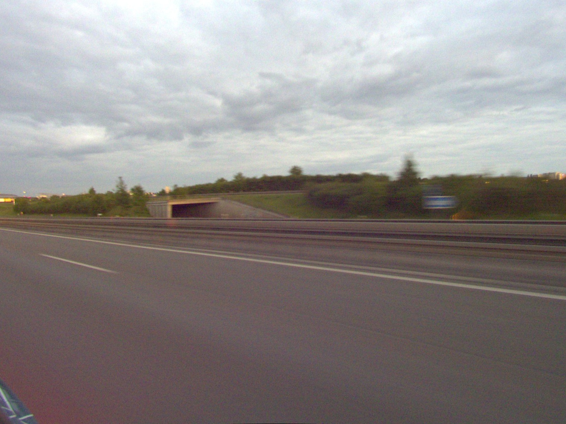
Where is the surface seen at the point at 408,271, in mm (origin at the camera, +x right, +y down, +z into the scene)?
(3123, 1448, 8855)

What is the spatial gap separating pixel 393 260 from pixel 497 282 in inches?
135

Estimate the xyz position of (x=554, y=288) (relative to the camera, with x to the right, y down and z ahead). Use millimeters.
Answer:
(5131, 1406, 6758)

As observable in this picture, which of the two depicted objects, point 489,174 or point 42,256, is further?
point 489,174

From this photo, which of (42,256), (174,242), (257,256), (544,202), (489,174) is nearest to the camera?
(257,256)

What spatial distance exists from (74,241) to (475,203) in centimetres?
4191

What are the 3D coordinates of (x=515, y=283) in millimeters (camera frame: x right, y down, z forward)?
(4630, 1395, 7110)

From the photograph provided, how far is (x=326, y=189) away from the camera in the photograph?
6430cm

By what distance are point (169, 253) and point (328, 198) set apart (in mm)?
51012

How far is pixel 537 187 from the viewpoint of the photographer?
39.8 meters

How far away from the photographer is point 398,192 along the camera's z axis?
5422cm

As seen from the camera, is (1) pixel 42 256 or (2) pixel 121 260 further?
(1) pixel 42 256

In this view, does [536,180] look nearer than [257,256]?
No

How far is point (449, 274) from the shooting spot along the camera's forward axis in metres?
8.32

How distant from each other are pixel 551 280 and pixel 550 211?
3847 cm

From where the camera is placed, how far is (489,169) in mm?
45519

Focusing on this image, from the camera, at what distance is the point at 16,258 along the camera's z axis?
12.7 meters

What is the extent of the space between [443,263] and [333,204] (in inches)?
2260

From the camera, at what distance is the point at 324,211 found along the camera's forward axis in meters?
65.2

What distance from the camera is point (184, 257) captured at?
39.7 feet

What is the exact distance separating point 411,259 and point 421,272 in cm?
196

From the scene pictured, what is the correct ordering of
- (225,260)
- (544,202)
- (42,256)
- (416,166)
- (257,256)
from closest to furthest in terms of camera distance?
(225,260), (257,256), (42,256), (544,202), (416,166)

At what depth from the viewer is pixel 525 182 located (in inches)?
1653
